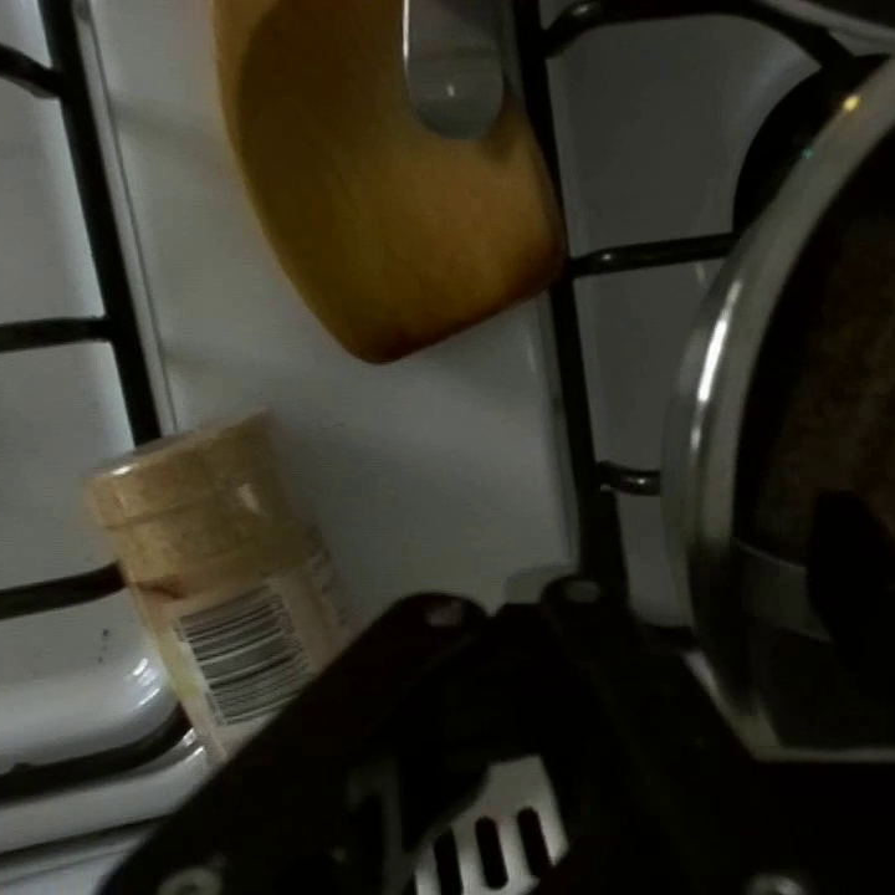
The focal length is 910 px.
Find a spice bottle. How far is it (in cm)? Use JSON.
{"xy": [241, 620], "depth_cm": 19.6}
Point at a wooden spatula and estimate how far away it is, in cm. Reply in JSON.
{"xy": [392, 250], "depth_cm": 22.4}
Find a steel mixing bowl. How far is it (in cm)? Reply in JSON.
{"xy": [727, 362], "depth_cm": 13.1}
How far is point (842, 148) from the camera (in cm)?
13.2
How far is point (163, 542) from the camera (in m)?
0.192
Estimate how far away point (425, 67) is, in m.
0.213
